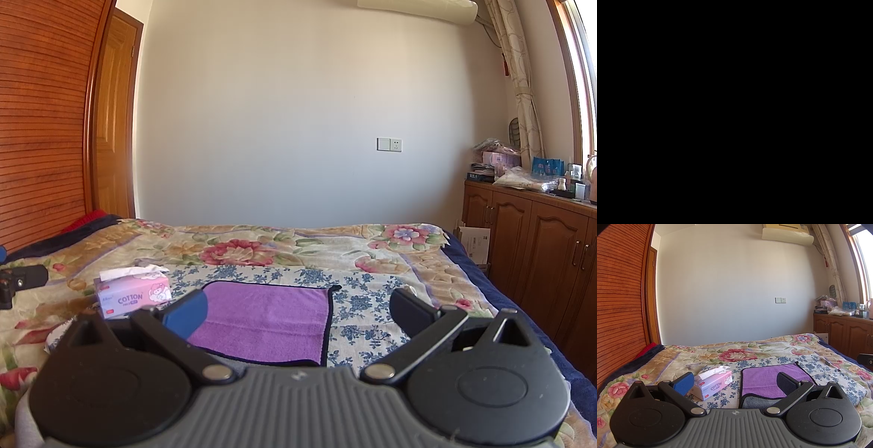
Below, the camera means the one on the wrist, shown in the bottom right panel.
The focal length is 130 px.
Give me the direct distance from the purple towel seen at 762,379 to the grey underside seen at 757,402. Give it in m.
0.182
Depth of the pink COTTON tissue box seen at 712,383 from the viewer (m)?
0.418
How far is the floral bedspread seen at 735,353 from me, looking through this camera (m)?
0.941
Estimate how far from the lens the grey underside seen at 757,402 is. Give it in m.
0.332
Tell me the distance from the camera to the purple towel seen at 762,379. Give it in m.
0.506
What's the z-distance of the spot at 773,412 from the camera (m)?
0.058
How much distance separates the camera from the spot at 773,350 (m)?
0.928
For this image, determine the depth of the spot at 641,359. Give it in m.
0.678
